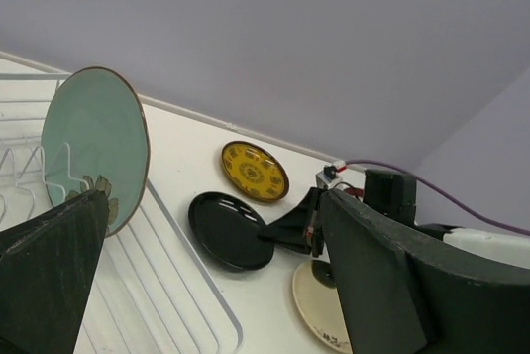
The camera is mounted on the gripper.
true width of the black plate at (224, 224) (centimetres):
14.7
viewer distance to the green plate at (94, 112) (centimetres):
43.8
distance from the green plate at (94, 112) to the dish rack at (160, 325) (centimetres):
25.9
